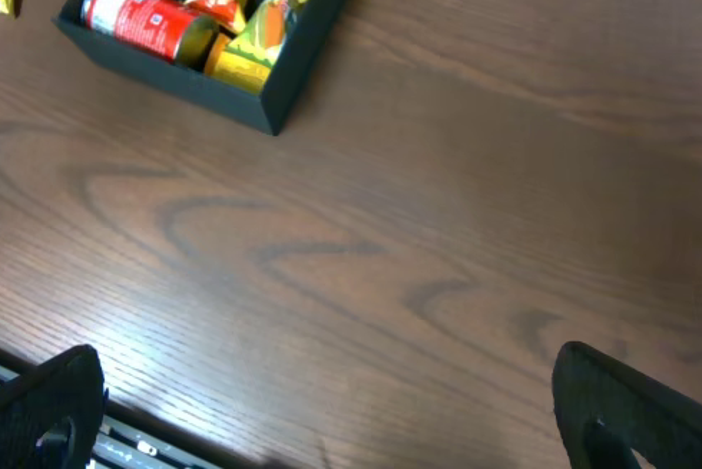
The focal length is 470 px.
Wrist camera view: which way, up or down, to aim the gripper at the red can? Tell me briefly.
The answer is up.
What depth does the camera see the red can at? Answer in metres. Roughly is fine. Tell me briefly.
I'd say 0.40 m.
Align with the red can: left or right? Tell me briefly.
Looks like left.
